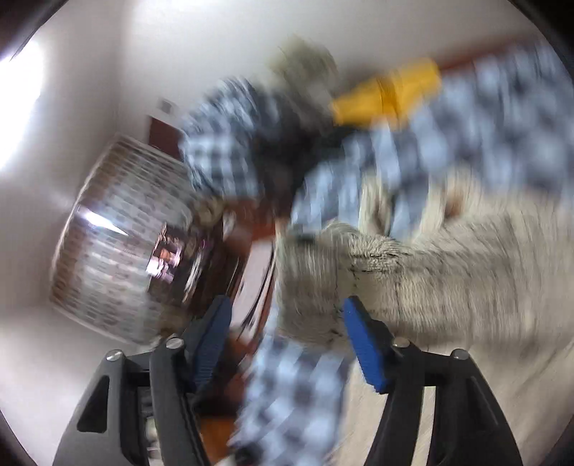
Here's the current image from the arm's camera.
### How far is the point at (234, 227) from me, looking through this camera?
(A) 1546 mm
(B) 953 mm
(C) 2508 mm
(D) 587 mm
(C) 2508 mm

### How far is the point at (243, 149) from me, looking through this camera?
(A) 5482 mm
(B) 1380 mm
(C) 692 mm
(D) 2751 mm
(B) 1380 mm

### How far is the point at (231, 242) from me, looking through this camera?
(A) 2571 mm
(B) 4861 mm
(A) 2571 mm

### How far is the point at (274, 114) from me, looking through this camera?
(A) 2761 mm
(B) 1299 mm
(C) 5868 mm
(B) 1299 mm

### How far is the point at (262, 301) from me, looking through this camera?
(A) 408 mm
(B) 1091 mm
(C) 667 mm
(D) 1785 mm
(D) 1785 mm

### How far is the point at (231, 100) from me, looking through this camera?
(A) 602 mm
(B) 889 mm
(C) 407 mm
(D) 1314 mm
(D) 1314 mm

